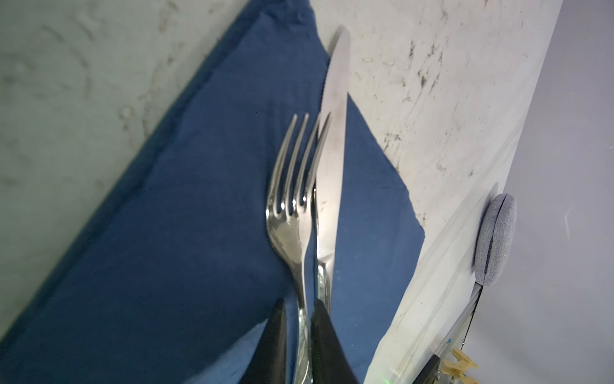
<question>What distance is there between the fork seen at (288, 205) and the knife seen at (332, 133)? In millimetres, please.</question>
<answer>34</answer>
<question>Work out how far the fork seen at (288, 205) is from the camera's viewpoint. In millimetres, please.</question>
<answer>87</answer>
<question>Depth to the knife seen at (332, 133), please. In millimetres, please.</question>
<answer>92</answer>
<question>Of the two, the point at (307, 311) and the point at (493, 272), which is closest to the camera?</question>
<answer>point at (307, 311)</answer>
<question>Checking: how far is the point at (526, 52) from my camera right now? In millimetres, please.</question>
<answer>238</answer>
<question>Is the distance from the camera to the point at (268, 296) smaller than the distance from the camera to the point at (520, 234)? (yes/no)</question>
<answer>Yes</answer>
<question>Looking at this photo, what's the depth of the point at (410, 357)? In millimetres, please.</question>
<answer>278</answer>
